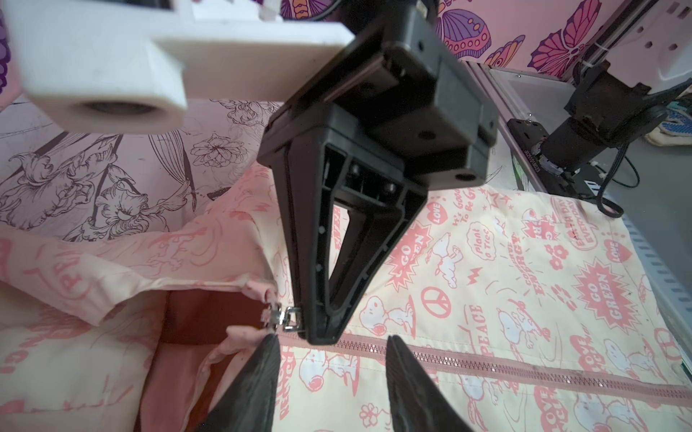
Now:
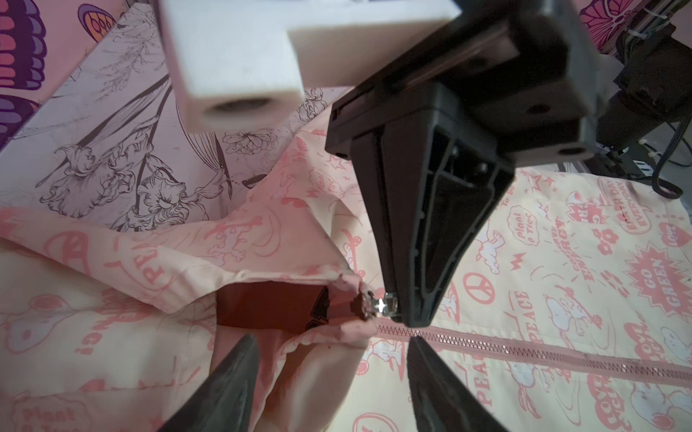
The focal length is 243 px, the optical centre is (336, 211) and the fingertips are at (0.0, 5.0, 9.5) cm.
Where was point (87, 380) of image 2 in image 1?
[5, 401]
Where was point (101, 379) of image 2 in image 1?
[21, 400]
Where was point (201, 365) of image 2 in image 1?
[134, 384]
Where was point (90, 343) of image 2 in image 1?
[13, 362]
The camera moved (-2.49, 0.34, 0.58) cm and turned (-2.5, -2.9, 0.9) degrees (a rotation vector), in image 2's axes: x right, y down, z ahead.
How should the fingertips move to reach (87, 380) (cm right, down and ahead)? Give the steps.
Same point in image 1: (5, 401)
Lens distortion: small
Corrected for the turn = (5, 401) rotated by (2.5, 2.9, -0.9) degrees = (50, 378)
Disparity in x = 50 - 87 = -37 px
Pixels from centre = 50 - 336 = -286 px
Depth = (focal length * move right - pixels from centre * move ahead) / disparity = (243 * (-2.49) - (-286) * 0.58) / (-37) = (-605.07 - (-165.88)) / (-37) = -439.19 / (-37) = 11.9 cm
Right of the camera: about -12.3 cm
Down from the camera: about 7.8 cm
From the fingertips = (right, down, depth) - fingertips = (-12.3, 7.8, 11.9) - (0.0, 5.0, 9.5) = (-12.3, 2.8, 2.4) cm
Is that point where the fingertips would close? no
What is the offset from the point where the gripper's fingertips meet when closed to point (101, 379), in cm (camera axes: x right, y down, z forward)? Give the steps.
Same point in image 1: (21, 400)
Lens distortion: small
Corrected for the turn = (21, 400) rotated by (2.5, 2.9, -0.9) degrees = (63, 377)
Disparity in x = 63 - 101 = -38 px
Pixels from centre = 63 - 336 = -273 px
Depth = (focal length * move right - pixels from centre * move ahead) / disparity = (243 * (-2.49) - (-273) * 0.58) / (-38) = (-605.07 - (-158.34)) / (-38) = -446.73 / (-38) = 11.8 cm
Right of the camera: about -11.4 cm
Down from the camera: about 7.7 cm
From the fingertips = (right, down, depth) - fingertips = (-11.4, 7.7, 11.8) - (0.0, 5.0, 9.5) = (-11.4, 2.7, 2.3) cm
Is that point where the fingertips would close? no
